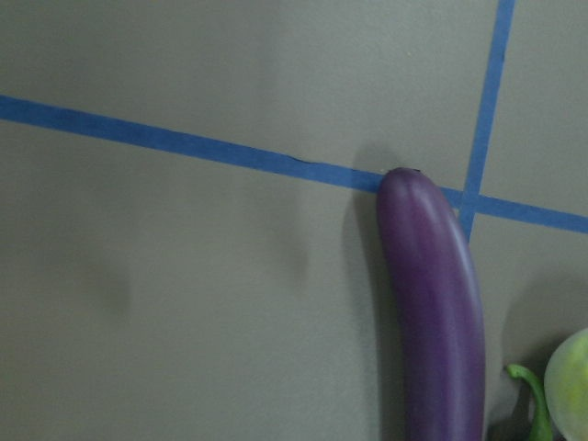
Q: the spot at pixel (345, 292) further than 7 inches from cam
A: Yes.
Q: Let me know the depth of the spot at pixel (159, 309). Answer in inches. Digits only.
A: 8.0
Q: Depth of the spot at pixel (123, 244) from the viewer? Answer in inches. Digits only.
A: 7.8
